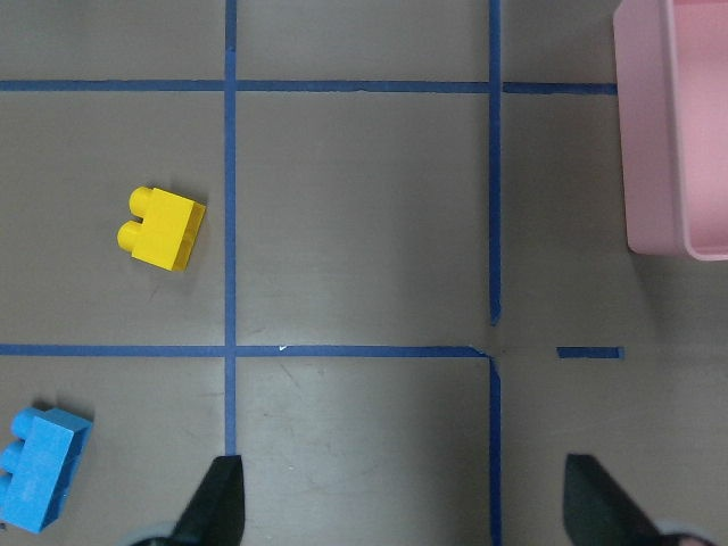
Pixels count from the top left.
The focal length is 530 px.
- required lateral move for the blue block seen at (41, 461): left
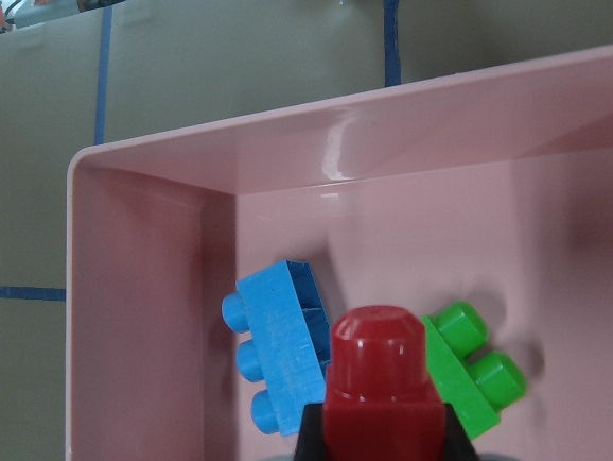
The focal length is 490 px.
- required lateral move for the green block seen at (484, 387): right
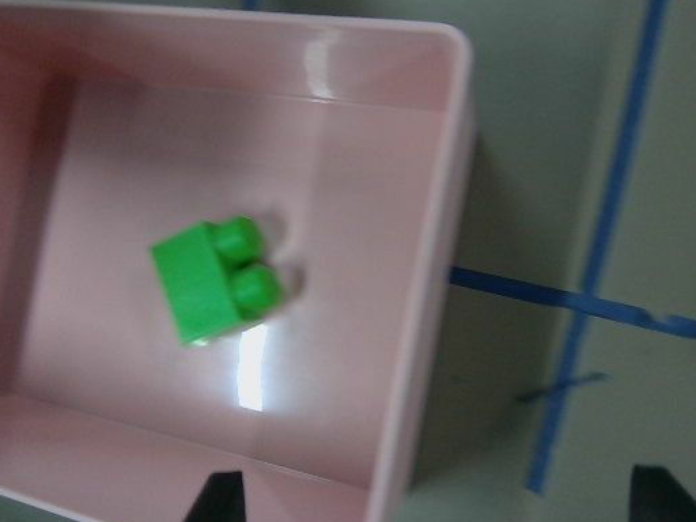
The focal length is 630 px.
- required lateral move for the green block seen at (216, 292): left
